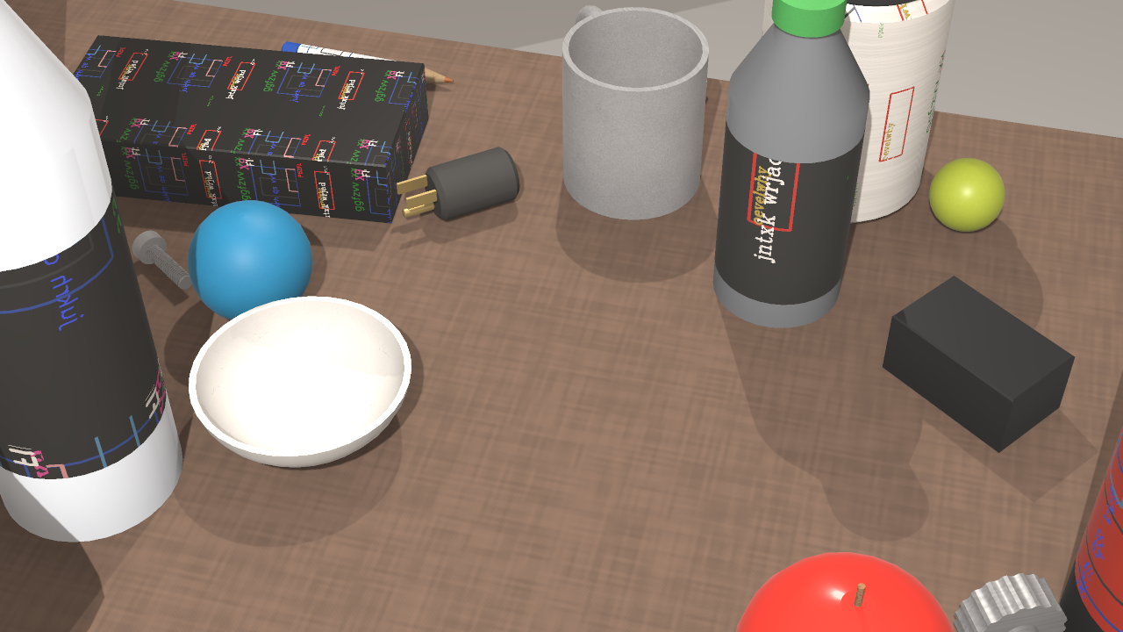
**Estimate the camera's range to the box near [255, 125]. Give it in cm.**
about 79.4 centimeters

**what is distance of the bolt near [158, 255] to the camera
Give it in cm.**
about 76.4 centimeters

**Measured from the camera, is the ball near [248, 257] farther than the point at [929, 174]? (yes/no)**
no

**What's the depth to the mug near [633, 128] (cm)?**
about 75.8 centimeters

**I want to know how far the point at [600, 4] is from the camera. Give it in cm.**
about 214.7 centimeters

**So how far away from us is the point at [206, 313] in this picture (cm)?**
about 75.1 centimeters

